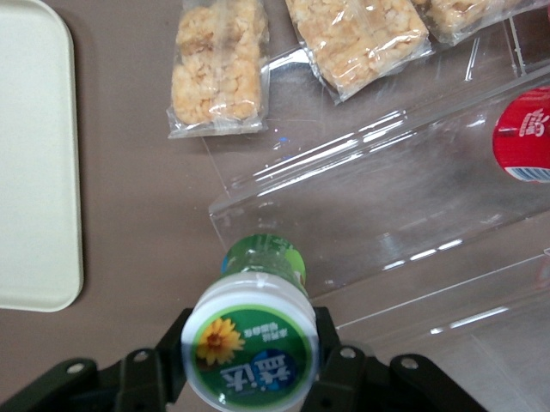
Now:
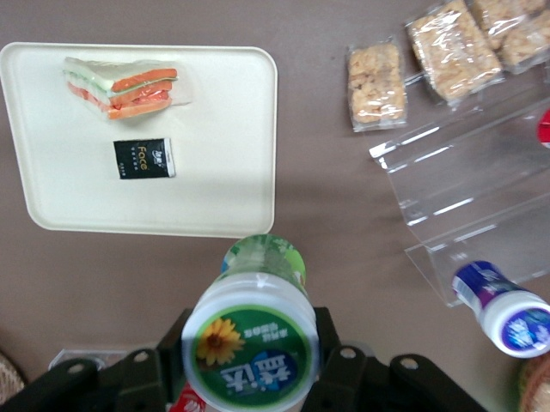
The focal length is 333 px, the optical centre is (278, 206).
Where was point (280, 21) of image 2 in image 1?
out of view
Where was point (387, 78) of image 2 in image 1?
[231, 48]
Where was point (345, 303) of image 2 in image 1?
out of view
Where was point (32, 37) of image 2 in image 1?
out of view
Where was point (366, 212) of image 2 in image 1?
hidden
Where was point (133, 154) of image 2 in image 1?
out of view
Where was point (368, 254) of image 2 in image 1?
hidden
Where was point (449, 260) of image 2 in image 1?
hidden
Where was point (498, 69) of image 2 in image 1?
[419, 31]
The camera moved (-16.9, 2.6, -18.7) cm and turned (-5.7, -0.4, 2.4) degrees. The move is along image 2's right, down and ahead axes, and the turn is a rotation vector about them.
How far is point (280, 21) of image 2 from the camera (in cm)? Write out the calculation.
In image 1: out of view, so can't triangulate
Depth by eye ≈ 43.0 cm
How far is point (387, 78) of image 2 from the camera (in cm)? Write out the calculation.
In image 1: (231, 48)
Lens distortion: small
Without the rotation = (231, 48) rotated by (5.7, 0.4, -2.4) degrees = (223, 8)
Shift in x = 223 − 387 = -164 px
Pixels from centre = 223 − 278 = -55 px
Depth = (focal length × move right − pixels from centre × move ahead) / shift = (333 × (-16.9) − (-55) × (-18.7)) / (-164) = (-5627.7 − 1028.5) / (-164) = -6656.2 / (-164) = 40.6 cm
